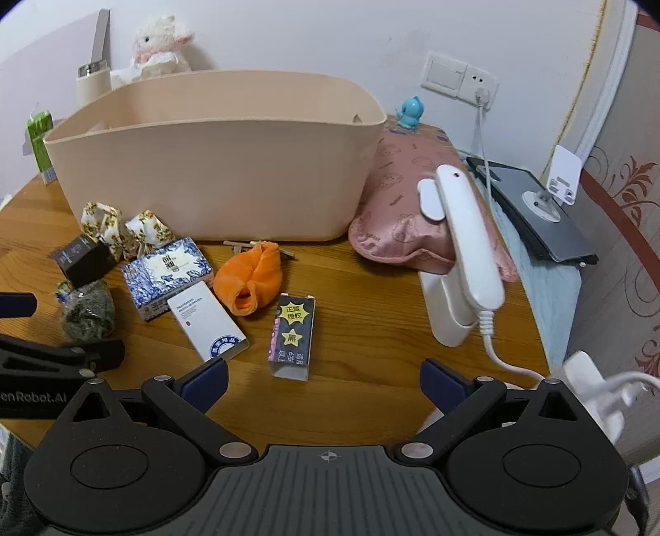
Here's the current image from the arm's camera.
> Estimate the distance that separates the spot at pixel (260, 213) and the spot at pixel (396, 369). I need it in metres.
0.156 metres
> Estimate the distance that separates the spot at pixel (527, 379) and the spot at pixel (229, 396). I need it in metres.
0.226 metres
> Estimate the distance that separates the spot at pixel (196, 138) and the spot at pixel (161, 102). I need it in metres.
0.228 metres
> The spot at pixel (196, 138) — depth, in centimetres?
17.1 centimetres
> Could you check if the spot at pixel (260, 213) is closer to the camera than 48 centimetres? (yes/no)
yes
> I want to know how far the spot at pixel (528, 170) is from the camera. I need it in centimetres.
64.8 centimetres
